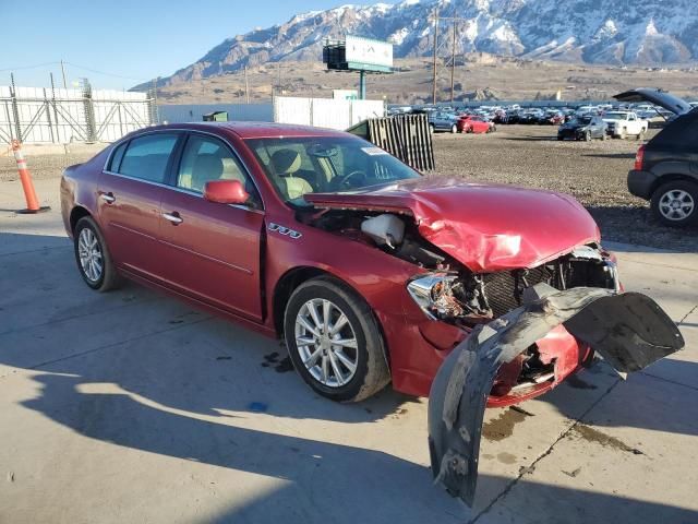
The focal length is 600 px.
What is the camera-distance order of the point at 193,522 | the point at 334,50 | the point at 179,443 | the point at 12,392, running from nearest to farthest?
the point at 193,522, the point at 179,443, the point at 12,392, the point at 334,50

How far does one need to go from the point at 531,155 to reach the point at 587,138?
11075 mm

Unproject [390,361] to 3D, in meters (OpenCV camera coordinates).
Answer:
(0.23, 0.54, 3.25)

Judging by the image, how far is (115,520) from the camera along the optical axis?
102 inches

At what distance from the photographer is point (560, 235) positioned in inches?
136

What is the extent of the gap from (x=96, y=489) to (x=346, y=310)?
4.92 ft

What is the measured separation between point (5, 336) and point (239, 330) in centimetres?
177

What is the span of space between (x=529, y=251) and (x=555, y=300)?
1.71 ft

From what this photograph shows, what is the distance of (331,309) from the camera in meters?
3.43

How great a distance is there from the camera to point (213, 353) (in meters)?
4.26

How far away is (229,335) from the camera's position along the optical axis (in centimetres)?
457

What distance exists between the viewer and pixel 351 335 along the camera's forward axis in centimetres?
337

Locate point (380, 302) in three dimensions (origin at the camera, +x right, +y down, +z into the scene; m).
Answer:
(0.17, 0.22, 3.18)

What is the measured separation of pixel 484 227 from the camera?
328 centimetres

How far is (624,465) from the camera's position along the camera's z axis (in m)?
2.99

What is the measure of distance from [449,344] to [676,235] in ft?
21.4

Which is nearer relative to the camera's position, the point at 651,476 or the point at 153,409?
the point at 651,476

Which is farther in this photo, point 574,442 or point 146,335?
point 146,335

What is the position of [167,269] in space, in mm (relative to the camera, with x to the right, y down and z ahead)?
(-1383, 54, 4551)

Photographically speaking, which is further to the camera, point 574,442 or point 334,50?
point 334,50

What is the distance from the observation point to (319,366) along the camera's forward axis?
3.61 m

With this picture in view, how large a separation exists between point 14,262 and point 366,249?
5091 millimetres

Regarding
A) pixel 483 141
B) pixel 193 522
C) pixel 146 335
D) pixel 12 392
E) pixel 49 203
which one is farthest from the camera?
pixel 483 141
